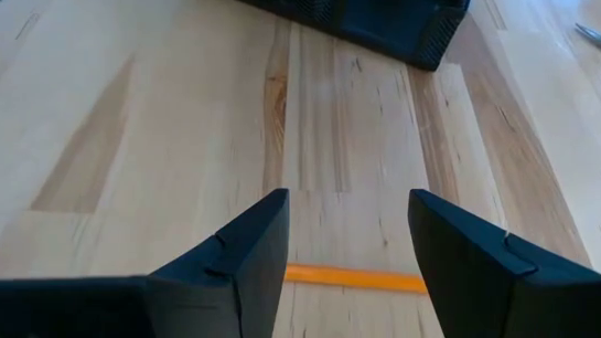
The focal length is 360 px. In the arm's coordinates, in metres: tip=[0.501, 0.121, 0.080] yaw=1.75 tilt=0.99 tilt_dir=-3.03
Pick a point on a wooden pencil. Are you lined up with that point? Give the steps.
Wooden pencil: pixel (352, 276)
Spot straight below the gripper: (324, 276)
Gap right in the image ~ 0.013 m
Gap up in the image ~ 0.001 m
Image right, in the arm's axes = (cos(yaw), sin(yaw)) = (cos(1.75), sin(1.75)) = (-0.178, 0.984)
Image up, in the arm's axes = (-sin(yaw), cos(yaw)) = (-0.984, -0.178)
Move = gap right * image right + gap up * image up = 0.013 * (-0.178, 0.984) + 0.001 * (-0.984, -0.178) = (-0.003, 0.013) m
New position = tip + move = (0.501, 0.121) + (-0.003, 0.013) = (0.498, 0.134) m
Length of the move = sqrt((-0.003)**2 + 0.013**2) = 0.013 m
Lined up (within 0.02 m)? 0.013 < 0.02, so yes
